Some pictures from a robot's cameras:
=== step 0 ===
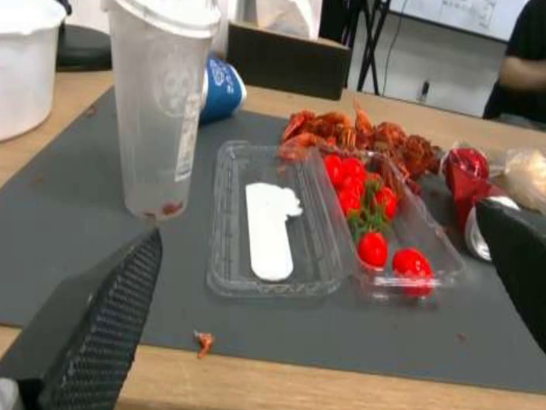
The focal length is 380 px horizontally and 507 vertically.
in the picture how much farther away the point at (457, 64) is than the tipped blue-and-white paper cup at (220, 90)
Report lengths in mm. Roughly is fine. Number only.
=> 2225
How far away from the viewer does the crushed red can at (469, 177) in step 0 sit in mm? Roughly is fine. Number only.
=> 415
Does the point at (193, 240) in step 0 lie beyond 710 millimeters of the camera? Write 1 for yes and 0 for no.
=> 0
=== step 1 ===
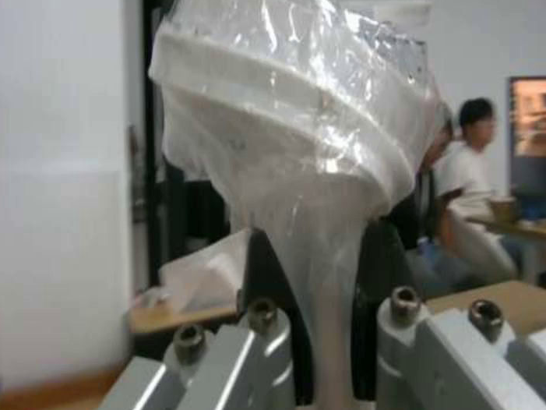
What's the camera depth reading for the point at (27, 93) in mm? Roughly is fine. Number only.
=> 549
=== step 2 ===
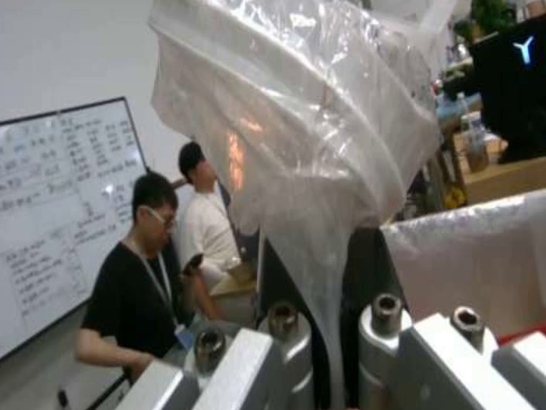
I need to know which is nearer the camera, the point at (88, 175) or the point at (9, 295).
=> point at (9, 295)
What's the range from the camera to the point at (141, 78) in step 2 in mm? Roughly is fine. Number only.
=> 2812
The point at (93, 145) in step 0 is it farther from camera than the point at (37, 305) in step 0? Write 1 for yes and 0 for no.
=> 1
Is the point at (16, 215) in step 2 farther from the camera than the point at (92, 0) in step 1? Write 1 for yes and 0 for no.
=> 1
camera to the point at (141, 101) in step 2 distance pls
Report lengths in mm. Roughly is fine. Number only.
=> 2785
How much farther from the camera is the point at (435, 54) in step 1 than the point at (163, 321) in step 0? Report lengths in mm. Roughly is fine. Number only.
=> 2107
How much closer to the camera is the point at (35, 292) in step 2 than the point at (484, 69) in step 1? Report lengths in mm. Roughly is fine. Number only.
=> 393
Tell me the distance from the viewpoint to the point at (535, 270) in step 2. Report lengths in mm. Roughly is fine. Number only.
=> 376
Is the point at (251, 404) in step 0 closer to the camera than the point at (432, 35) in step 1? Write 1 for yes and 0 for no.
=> 1
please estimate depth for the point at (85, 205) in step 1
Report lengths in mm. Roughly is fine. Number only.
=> 590
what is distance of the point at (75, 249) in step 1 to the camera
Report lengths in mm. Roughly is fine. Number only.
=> 590
